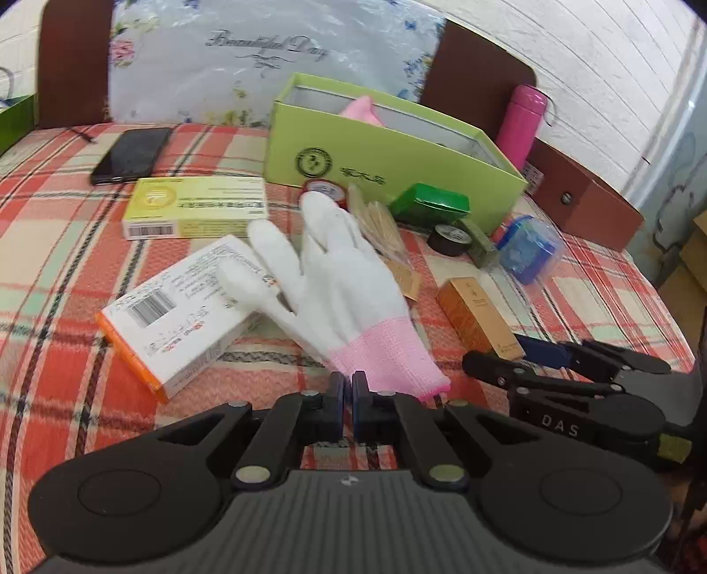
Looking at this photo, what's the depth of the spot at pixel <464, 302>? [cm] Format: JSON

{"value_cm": 23.6}

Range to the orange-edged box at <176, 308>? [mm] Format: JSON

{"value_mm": 167}

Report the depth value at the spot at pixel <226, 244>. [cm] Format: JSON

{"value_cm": 21.4}

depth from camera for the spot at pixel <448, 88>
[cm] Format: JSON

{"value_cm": 42.9}

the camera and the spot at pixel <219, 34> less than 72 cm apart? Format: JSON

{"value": true}

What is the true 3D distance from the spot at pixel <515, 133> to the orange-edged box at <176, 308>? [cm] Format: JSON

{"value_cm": 54.9}

